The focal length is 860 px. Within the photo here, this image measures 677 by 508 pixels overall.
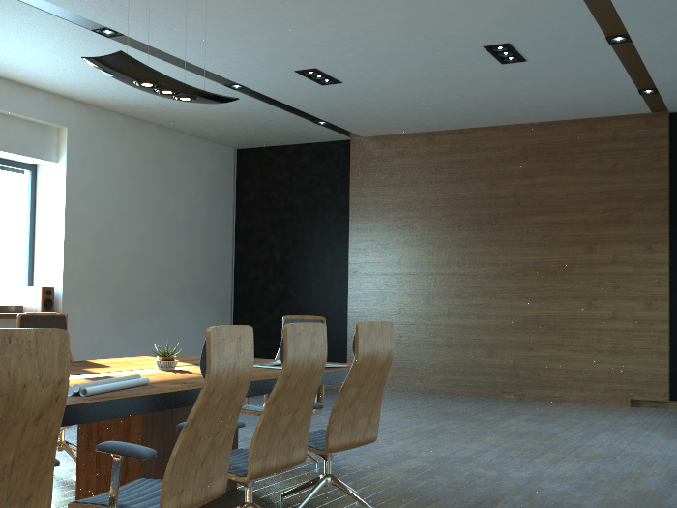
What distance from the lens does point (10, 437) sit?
2596 millimetres

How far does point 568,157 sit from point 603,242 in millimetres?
1222

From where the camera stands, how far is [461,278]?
39.1 ft

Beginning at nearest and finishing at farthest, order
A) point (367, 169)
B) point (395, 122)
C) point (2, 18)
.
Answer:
point (2, 18) < point (395, 122) < point (367, 169)

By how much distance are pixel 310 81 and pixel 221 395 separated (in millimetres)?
6767

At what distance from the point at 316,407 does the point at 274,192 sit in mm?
9024

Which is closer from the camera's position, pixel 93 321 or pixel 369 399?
pixel 369 399

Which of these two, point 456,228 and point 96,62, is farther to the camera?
point 456,228

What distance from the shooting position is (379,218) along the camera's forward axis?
12.5 metres

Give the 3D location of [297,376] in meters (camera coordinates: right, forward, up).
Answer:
(-0.20, 4.11, -0.59)

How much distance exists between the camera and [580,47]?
8.29 metres

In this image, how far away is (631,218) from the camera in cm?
1097

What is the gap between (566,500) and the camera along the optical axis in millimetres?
5431

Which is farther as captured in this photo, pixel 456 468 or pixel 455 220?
pixel 455 220

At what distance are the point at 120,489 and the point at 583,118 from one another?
9194 millimetres

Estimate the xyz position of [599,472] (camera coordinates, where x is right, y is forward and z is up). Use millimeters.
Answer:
(1941, 6399, -1629)

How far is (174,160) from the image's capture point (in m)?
12.4

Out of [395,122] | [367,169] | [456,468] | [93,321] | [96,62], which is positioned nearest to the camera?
[96,62]

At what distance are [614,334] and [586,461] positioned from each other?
4408mm

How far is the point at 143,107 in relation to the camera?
11031 millimetres

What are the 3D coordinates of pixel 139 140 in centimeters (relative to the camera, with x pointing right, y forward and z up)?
(-274, 1177, 156)

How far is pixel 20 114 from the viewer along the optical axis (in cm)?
989

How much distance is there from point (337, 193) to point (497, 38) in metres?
5.31
